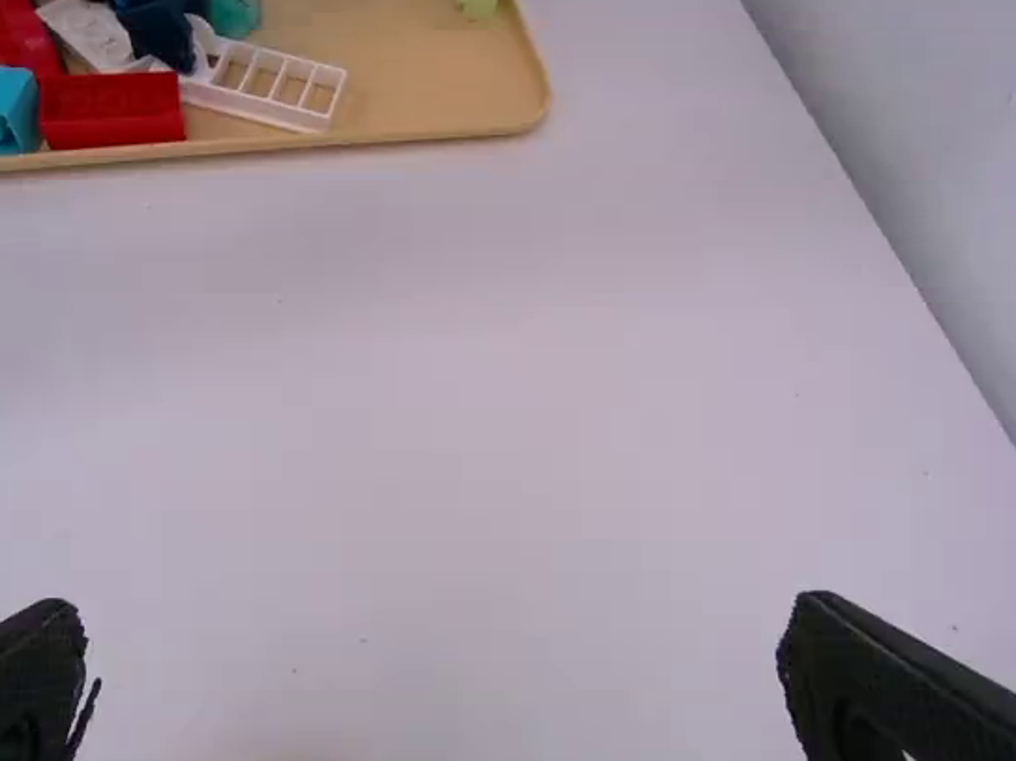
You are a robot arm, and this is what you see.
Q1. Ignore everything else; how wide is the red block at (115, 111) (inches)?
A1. Around 1.3 inches across.

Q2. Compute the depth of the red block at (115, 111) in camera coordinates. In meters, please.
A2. Looks like 0.349 meters.

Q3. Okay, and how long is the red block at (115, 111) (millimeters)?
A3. 65 millimeters.

